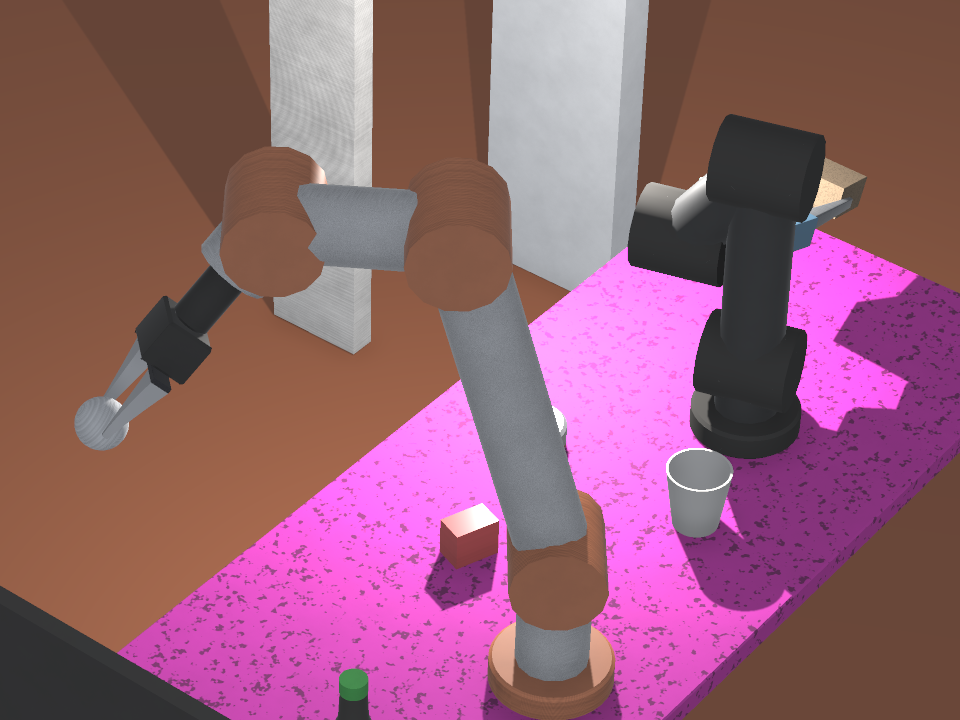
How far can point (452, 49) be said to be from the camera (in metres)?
5.973

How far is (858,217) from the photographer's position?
5.613 meters

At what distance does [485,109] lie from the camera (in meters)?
5.831

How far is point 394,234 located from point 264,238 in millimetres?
137

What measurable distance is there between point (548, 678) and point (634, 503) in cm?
36.1

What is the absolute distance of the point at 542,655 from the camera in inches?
147.61

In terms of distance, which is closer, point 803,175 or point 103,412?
point 103,412

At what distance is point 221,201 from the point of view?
5.604m

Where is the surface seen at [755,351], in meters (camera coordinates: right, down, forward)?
(0.326, -0.010, 4.057)

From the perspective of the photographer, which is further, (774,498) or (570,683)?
(774,498)

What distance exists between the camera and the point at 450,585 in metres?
3.941

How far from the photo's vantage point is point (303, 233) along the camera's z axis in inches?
136.06

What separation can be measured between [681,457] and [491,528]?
24.4 centimetres

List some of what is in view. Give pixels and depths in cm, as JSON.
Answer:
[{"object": "block", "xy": [469, 536], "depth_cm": 394.3}]

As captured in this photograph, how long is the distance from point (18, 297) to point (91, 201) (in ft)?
0.906

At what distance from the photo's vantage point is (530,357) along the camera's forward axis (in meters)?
3.519

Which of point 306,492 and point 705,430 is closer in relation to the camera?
point 705,430

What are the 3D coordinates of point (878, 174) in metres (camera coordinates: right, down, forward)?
(0.663, -0.309, 5.710)
